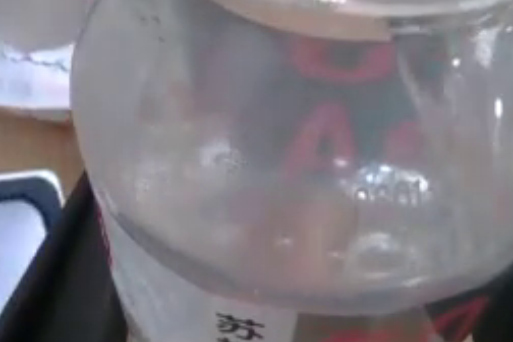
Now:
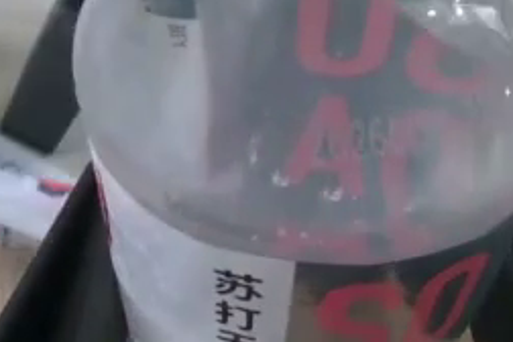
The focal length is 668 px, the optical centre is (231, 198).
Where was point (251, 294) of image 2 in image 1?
moved
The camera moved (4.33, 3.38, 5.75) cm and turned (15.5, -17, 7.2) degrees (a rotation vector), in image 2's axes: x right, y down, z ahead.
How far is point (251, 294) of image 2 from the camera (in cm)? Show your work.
In image 1: it moved, so can't triangulate
Depth ≈ 7.7 cm
